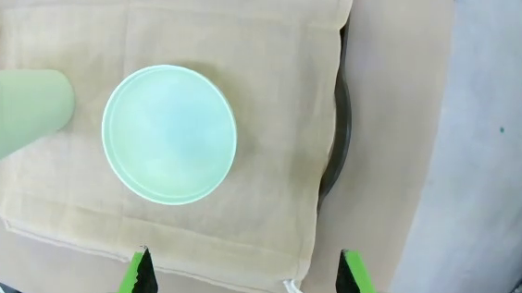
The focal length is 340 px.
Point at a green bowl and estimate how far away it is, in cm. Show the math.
Location: (168, 134)
Opposite edges: (169, 65), (169, 204)
Apparent size = 204 - 65 = 139 px
Real size: about 11.4 cm
Distance from the camera = focal length * real size / apparent size = 340 * 11.4 / 139 = 27.9 cm
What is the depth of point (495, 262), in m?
1.258
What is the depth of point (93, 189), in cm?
34.0
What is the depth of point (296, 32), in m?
0.269
